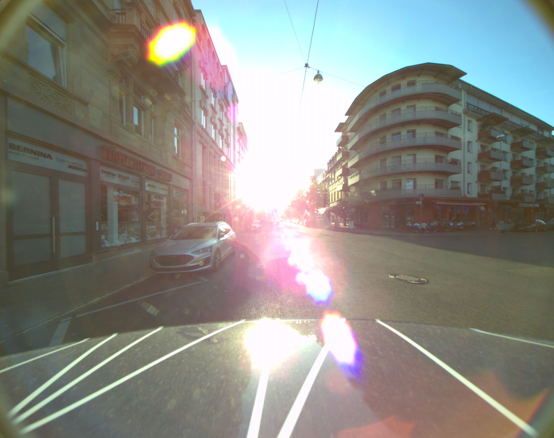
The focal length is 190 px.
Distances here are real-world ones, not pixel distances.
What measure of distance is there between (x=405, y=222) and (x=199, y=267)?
2481 centimetres

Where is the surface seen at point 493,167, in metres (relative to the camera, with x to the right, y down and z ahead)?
(30.82, -7.63, 27.78)

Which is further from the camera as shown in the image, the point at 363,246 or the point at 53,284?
the point at 363,246

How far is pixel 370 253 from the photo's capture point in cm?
870

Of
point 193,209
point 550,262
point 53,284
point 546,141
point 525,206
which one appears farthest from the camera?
point 546,141

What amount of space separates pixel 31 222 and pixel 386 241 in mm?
16325

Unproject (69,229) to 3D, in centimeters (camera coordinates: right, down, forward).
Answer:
(-674, 27, 630)

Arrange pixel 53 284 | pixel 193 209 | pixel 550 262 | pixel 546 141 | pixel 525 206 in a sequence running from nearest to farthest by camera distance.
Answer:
pixel 53 284
pixel 550 262
pixel 193 209
pixel 525 206
pixel 546 141

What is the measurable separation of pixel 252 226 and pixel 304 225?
21.6 metres

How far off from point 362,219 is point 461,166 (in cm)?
1243

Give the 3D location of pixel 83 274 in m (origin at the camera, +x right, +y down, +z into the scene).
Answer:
(-5.92, 1.62, 5.91)

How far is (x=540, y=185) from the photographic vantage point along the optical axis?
34.2m

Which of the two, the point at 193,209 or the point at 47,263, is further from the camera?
the point at 193,209

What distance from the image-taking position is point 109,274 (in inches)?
235

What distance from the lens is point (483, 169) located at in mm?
28263

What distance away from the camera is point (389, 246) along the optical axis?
11.0 m

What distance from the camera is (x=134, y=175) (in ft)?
28.3

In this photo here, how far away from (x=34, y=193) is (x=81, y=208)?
1.31 meters

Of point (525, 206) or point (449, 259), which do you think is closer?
point (449, 259)

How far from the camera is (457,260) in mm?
7747

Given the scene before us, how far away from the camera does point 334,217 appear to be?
46056mm

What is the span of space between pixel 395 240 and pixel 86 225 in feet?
54.1

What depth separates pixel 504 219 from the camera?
30.0m
